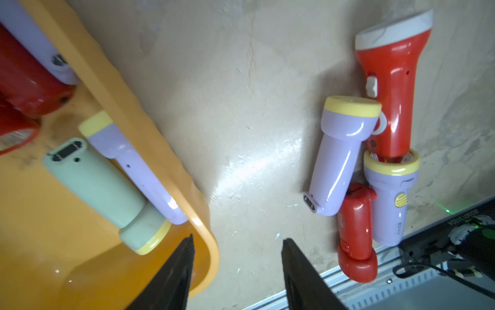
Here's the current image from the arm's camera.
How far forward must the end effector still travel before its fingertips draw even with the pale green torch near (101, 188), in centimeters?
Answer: 5.6
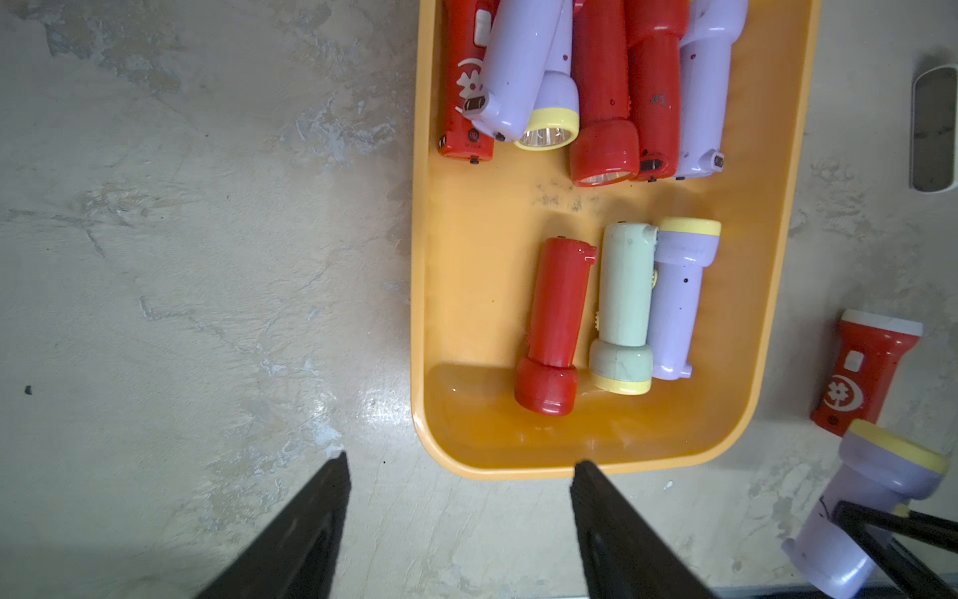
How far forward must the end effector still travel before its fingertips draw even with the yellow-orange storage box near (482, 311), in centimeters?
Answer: 16.8
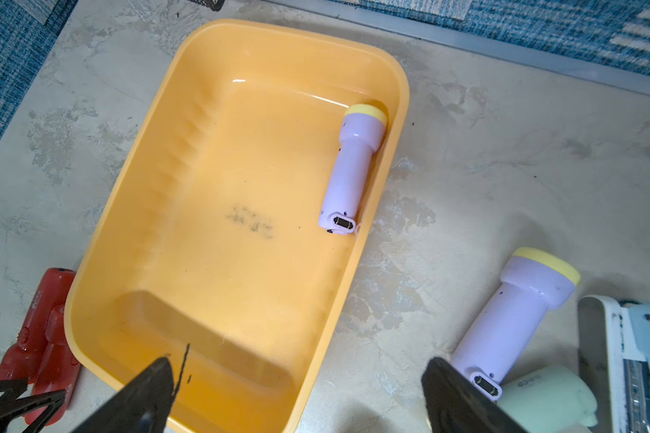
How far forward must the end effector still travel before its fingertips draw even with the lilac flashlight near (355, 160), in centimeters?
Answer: 20.5
